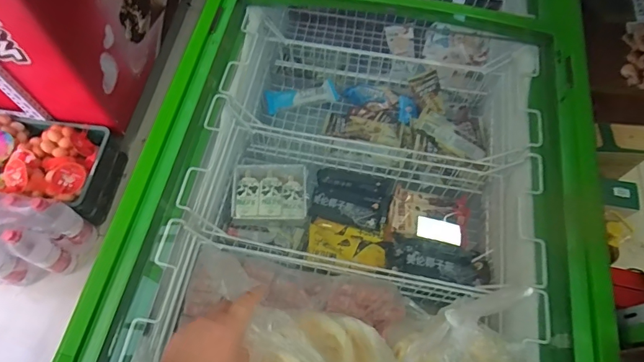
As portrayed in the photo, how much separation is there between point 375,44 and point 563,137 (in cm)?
67.1

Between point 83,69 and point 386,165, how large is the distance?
102.2 cm

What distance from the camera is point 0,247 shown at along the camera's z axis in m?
1.20

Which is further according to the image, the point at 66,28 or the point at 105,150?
the point at 105,150

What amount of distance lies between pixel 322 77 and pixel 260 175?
1.208 feet

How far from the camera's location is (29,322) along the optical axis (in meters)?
1.33

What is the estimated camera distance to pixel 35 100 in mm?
1400

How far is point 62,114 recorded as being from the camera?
1451 millimetres

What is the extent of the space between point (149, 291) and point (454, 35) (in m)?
1.05

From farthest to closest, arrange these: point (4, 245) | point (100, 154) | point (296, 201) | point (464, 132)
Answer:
point (100, 154), point (4, 245), point (464, 132), point (296, 201)

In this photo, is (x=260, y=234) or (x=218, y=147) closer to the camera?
(x=218, y=147)

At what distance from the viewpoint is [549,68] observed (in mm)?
866

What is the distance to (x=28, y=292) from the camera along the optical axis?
135.0cm

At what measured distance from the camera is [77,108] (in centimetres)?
143.2

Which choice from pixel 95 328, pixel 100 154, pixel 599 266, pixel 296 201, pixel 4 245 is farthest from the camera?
pixel 100 154

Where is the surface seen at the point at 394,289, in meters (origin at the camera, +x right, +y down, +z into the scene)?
(0.138, 0.210, 0.794)

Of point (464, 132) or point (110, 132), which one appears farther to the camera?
point (110, 132)

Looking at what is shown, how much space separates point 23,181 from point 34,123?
0.25 m

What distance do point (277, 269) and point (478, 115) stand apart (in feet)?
2.25

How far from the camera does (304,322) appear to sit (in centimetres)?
52.0

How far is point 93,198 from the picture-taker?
56.01 inches

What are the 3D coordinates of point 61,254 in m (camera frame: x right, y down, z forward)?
(-0.856, 0.242, 1.321)

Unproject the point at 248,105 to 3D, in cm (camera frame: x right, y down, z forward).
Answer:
(-19.2, -19.4, 107.7)
